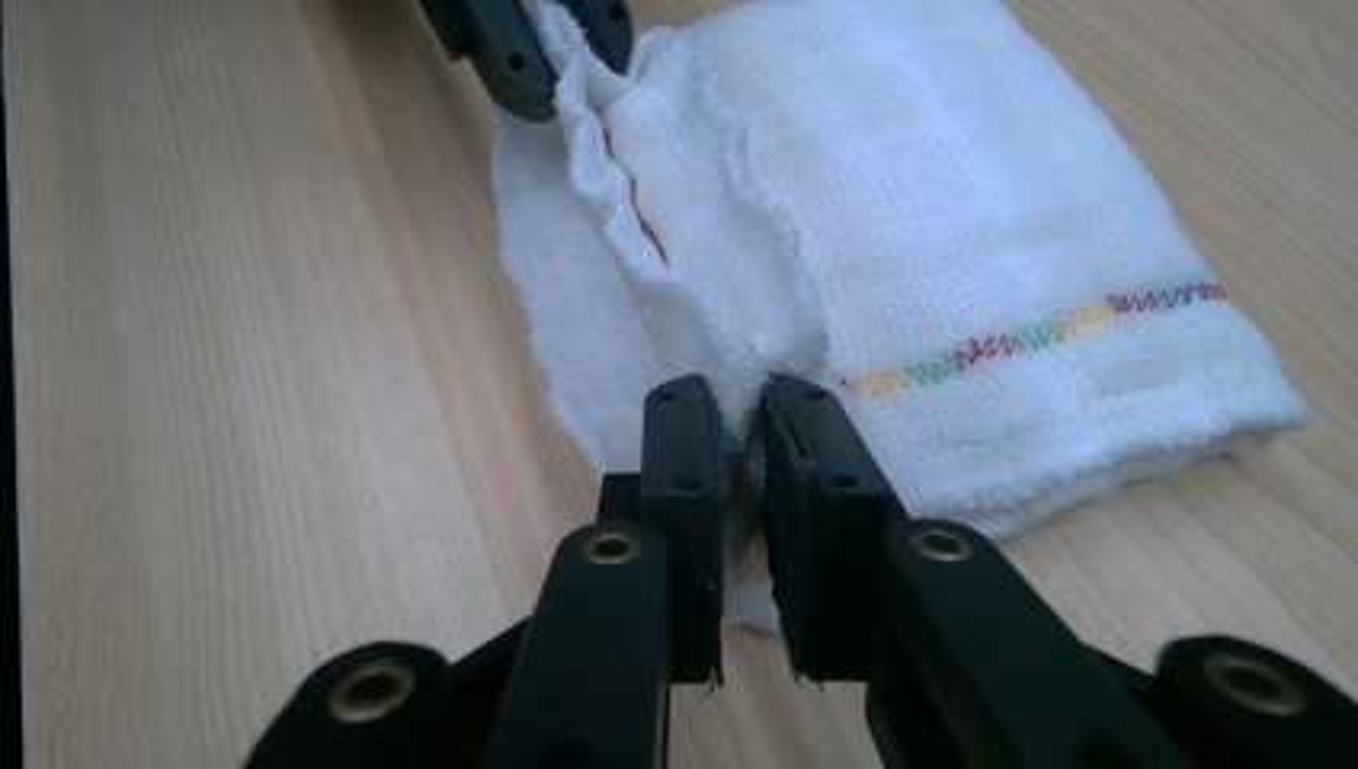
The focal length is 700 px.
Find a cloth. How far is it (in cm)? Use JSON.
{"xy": [840, 203], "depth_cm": 12.8}
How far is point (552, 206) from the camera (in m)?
0.134
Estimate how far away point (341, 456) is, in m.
0.144
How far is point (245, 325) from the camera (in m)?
0.159
